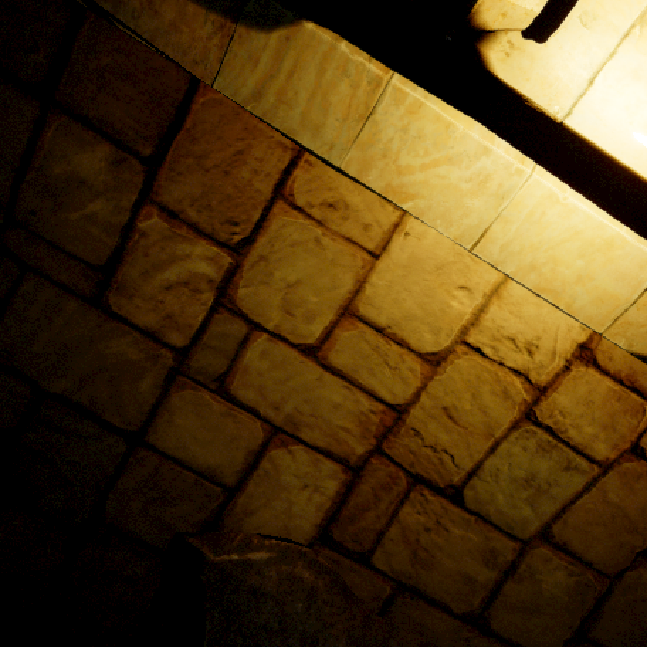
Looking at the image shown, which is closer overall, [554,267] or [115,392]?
[554,267]

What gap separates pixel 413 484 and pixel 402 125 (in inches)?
68.1

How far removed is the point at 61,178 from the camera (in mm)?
1984

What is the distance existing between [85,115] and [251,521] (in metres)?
2.08

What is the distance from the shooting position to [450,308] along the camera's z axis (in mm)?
2111

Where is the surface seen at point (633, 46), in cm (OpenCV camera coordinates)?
(111, -99, 164)

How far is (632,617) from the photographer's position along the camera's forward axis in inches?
102

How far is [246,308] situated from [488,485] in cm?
154

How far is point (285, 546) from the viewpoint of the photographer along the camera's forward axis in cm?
236

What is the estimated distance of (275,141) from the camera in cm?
191

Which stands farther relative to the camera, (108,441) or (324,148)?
(108,441)

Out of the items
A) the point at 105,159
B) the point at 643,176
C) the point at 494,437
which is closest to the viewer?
the point at 643,176

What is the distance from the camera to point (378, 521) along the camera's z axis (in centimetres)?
240

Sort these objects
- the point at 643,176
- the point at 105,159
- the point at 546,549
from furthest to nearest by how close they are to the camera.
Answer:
the point at 546,549, the point at 105,159, the point at 643,176

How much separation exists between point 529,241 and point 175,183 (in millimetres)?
1570

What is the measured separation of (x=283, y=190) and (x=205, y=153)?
373 mm

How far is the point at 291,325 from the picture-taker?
2161 mm

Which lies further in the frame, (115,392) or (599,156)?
(115,392)

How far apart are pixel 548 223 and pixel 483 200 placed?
0.96 feet

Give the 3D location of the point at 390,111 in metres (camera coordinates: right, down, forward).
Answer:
(0.27, -0.86, 1.82)

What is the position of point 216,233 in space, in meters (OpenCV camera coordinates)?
(-0.49, -0.41, 2.04)

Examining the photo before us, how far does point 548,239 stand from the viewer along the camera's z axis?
6.46 feet

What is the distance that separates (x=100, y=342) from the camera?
85.4 inches
